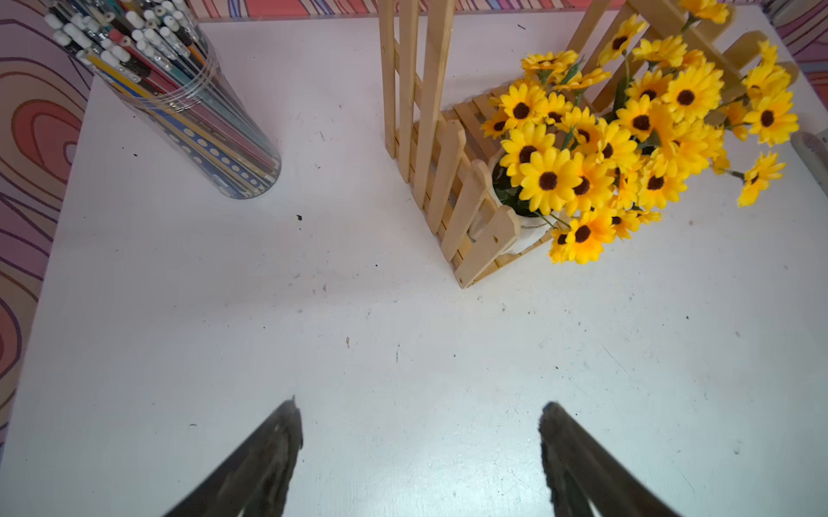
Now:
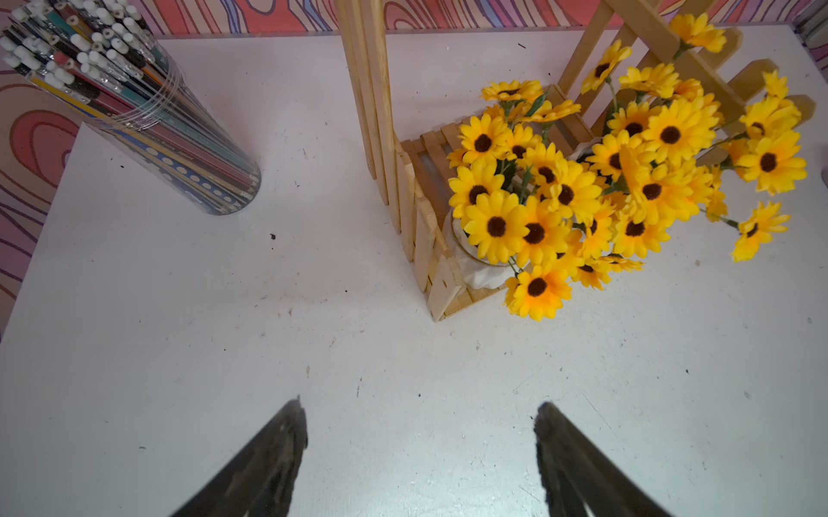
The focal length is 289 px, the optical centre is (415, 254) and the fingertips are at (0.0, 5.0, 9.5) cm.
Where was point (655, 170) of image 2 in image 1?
[677, 128]
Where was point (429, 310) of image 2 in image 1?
[457, 278]
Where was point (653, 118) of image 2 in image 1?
[672, 82]
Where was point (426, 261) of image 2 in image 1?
[463, 227]
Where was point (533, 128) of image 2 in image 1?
[565, 96]
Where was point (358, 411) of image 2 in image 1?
[399, 374]
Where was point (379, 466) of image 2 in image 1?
[423, 422]
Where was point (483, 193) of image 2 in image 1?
[535, 151]
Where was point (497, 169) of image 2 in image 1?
[546, 129]
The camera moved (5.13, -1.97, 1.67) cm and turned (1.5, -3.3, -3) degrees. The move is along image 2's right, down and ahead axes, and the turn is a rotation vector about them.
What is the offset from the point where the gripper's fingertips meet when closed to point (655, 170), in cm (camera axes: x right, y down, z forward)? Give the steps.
Match in image 1: (677, 128)
Lens distortion: small
With the camera's turn undone = (677, 128) rotated by (-1.5, 3.3, 3) degrees = (712, 145)
Shift in x = 712 - 655 = 57 px
Pixels from centre = 712 - 415 = 297 px
Depth = (focal length × move right - pixels from centre × move ahead) / shift = (289 × 5.13 - 297 × 1.67) / 57 = (1482.57 - 495.99) / 57 = 986.58 / 57 = 17.3 cm
Right of the camera ≈ 14.4 cm
Down from the camera ≈ -4.7 cm
From the fingertips = (right, down, depth) - fingertips = (14.4, -4.7, 17.3) - (0.0, 5.0, 9.5) = (14.4, -9.7, 7.8) cm
Is that point where the fingertips would close? no
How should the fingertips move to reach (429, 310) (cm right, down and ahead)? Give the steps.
Match in image 1: (457, 278)
Lens distortion: small
With the camera's turn undone = (457, 278) rotated by (-1.5, 3.3, 3) degrees = (473, 289)
Shift in x = 473 - 429 = 44 px
Pixels from centre = 473 - 415 = 58 px
Depth = (focal length × move right - pixels from centre × move ahead) / shift = (289 × 5.13 - 58 × 1.67) / 44 = (1482.57 - 96.86) / 44 = 1385.71 / 44 = 31.5 cm
Right of the camera ≈ 1.5 cm
Down from the camera ≈ 5.7 cm
From the fingertips = (right, down, depth) - fingertips = (1.5, 5.7, 31.5) - (0.0, 5.0, 9.5) = (1.5, 0.7, 22.0) cm
Is that point where the fingertips would close? no
